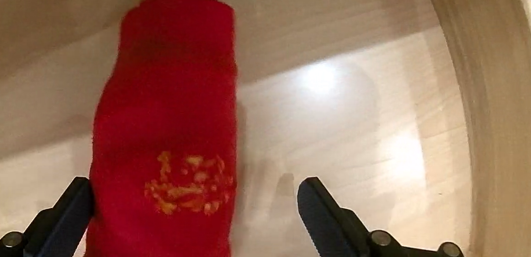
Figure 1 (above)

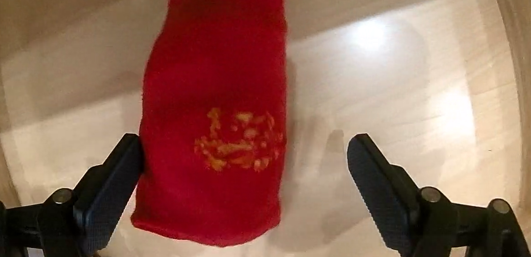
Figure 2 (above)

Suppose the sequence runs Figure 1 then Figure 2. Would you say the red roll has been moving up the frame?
yes
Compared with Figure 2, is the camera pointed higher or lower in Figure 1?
higher
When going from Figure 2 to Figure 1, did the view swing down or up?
up
